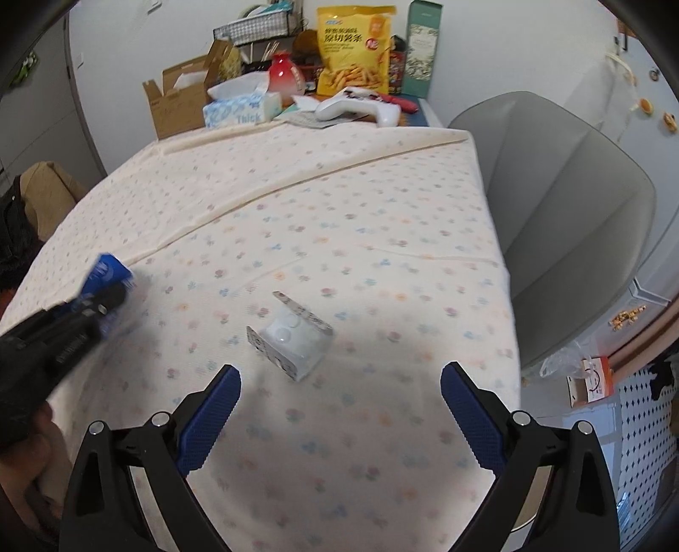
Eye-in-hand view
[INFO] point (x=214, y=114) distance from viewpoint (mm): 375
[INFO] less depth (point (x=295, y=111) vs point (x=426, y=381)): point (x=426, y=381)
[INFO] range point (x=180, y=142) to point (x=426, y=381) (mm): 510
